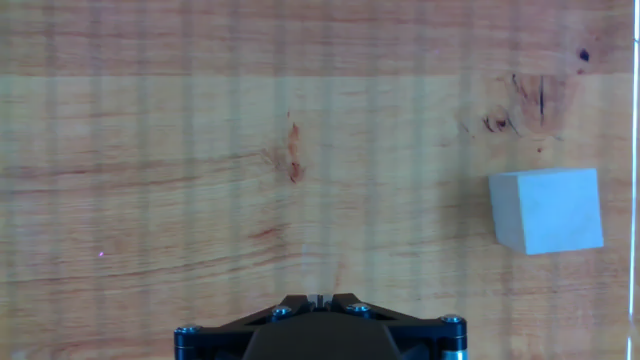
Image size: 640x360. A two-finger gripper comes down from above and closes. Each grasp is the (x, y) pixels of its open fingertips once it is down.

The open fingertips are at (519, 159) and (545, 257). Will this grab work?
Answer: Yes

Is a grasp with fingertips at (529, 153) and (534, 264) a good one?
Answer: Yes

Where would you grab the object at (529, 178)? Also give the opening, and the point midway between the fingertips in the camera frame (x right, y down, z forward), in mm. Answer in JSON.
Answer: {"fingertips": [[540, 258], [545, 156]], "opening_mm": 82, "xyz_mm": [175, 17, 362]}

